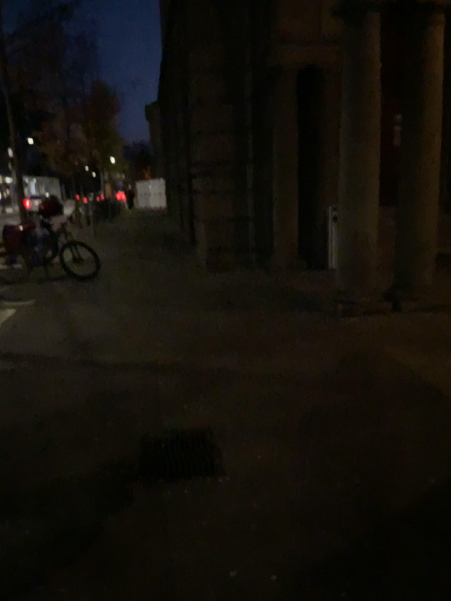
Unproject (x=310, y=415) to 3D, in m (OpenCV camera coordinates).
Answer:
(0.56, 0.79, 3.28)

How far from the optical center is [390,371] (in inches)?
153

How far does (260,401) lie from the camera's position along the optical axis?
354cm

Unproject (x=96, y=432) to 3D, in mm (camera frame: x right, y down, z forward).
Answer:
(-809, 872, 3178)

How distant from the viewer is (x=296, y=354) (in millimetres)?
4375

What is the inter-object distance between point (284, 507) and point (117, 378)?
2.02 meters

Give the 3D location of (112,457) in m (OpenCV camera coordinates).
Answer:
(-0.64, 0.94, 2.89)

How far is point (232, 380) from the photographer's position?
3.91m

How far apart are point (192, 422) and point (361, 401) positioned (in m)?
1.15

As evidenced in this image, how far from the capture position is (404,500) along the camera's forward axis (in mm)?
2359

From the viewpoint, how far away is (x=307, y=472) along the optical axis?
2.65 meters

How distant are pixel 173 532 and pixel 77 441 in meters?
1.08

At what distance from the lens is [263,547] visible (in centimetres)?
212

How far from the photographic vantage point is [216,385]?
3.85 meters

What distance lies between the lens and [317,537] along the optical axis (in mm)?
2150
